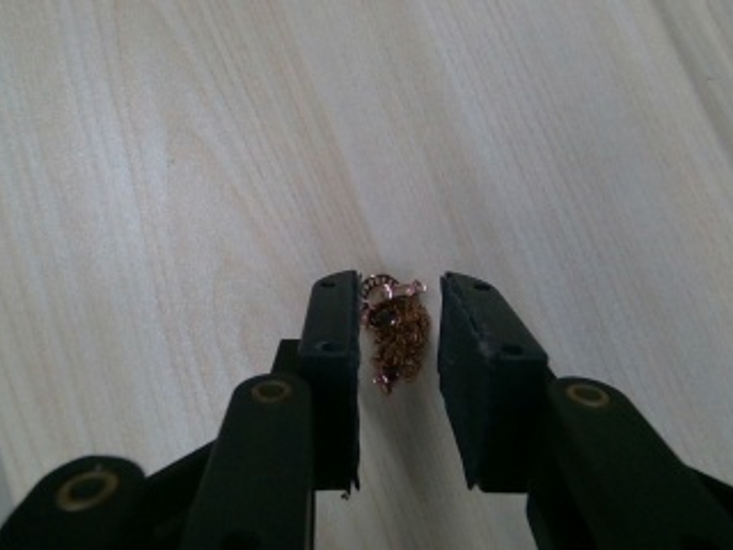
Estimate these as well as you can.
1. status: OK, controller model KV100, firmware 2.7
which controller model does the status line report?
The status line reports controller model KV100.
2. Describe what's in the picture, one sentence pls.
Two black gripper fingers are positioned around a small, shiny copper-colored bundle resting on a light wood-grain surface.
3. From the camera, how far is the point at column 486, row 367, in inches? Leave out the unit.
3
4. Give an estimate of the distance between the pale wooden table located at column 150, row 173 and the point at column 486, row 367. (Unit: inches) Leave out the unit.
4
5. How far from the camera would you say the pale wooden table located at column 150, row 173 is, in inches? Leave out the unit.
5
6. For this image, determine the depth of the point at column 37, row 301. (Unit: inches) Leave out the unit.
5
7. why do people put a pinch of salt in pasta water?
It seasons the pasta as it cooks so it tastes less bland.
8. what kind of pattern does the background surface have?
Streaky wood grain
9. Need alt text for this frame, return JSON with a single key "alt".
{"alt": "Black gripper jaws on either side of a small copper-colored trinket on a pale wood-look surface"}
